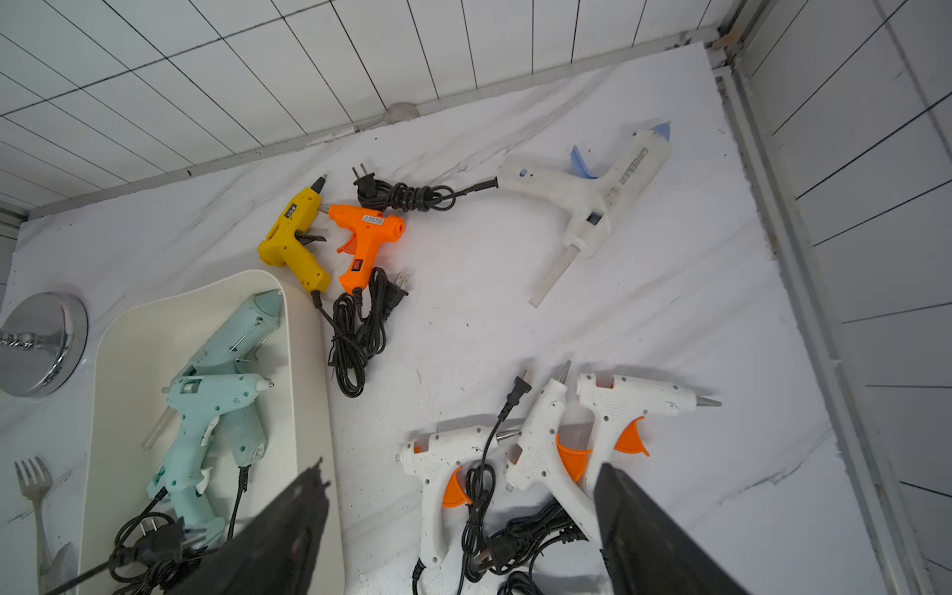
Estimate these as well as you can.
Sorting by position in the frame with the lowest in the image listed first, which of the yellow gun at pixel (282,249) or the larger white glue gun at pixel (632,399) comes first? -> The larger white glue gun
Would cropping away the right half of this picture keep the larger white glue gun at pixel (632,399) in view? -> No
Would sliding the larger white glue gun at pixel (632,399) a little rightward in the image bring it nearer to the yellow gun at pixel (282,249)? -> No
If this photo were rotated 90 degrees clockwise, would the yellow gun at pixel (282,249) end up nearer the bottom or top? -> Top
